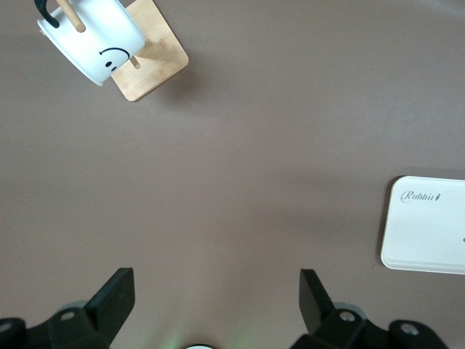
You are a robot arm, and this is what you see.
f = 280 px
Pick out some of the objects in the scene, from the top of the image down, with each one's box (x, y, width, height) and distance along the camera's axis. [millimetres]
white mug: [34, 0, 111, 86], 331 mm
wooden mug rack: [111, 0, 78, 102], 595 mm
white rectangular box: [381, 177, 84, 97], 643 mm

